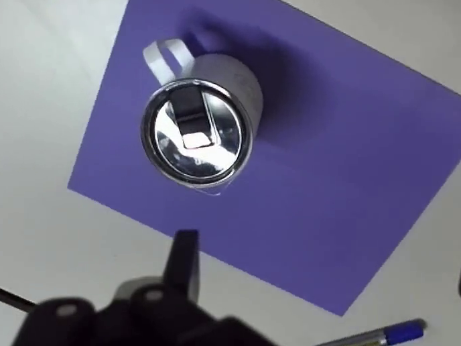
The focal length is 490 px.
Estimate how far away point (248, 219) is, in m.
0.511
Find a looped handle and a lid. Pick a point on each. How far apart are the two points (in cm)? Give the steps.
Looped handle: pixel (165, 75), depth ~ 36.5 cm
Lid: pixel (195, 129), depth ~ 37.0 cm
Offset across the image ~ 4.5 cm
Depth offset = 37.0 - 36.5 = 0.5 cm
Total distance = sqrt(offset across the image**2 + depth offset**2) = sqrt(4.5**2 + 0.5**2) = 4.5 cm
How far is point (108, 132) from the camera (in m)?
0.488
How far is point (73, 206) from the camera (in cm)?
53.7
